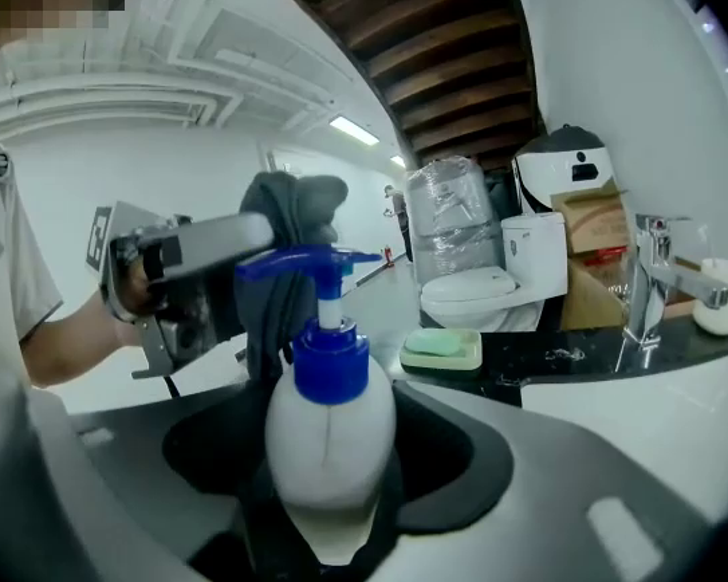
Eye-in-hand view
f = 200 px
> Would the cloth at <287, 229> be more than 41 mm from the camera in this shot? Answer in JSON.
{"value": true}
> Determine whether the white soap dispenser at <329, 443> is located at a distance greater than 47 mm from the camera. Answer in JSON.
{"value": true}
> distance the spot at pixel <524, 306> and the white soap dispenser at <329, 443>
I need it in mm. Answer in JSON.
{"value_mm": 1123}
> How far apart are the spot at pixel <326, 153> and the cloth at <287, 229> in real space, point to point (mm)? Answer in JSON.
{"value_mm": 3258}
